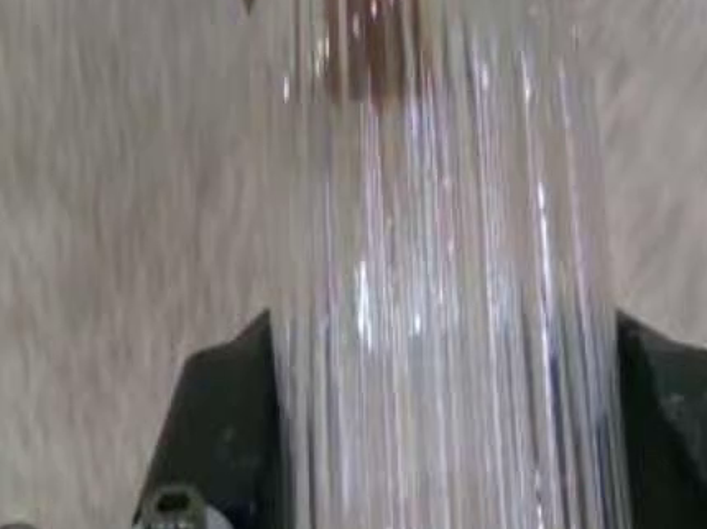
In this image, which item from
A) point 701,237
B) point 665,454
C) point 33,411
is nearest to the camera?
point 665,454

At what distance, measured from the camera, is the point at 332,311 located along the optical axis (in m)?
0.108

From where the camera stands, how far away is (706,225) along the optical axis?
0.198 m

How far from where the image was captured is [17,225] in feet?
0.540

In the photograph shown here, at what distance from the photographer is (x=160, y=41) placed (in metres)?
0.180

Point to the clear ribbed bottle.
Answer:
(441, 419)

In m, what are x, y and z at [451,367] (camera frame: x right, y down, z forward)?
(0.013, 0.010, 0.104)

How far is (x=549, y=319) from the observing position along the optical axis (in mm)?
106

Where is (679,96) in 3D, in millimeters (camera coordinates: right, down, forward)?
(84, -32, 206)

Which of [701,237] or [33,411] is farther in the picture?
[701,237]

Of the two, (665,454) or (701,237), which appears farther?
(701,237)

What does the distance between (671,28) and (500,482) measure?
143 mm

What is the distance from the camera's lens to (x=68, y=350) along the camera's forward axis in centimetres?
16.0

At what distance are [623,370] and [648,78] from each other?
0.108 meters

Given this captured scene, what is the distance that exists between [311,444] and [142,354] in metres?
0.068

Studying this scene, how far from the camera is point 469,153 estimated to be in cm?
10.8

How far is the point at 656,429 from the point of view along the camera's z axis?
0.346 feet

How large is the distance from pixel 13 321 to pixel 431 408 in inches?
3.78
